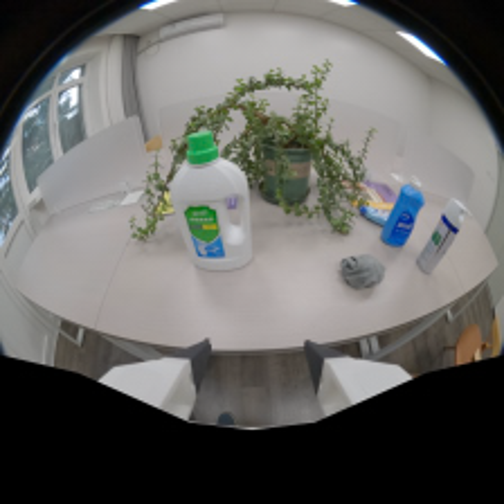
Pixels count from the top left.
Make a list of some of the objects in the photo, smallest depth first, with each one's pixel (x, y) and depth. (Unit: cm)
white detergent bottle: [210, 201], 26.8 cm
gray cloth: [365, 271], 31.8 cm
green potted plant: [275, 154], 35.7 cm
blue bottle: [399, 226], 37.4 cm
wooden chair: [151, 145], 160.0 cm

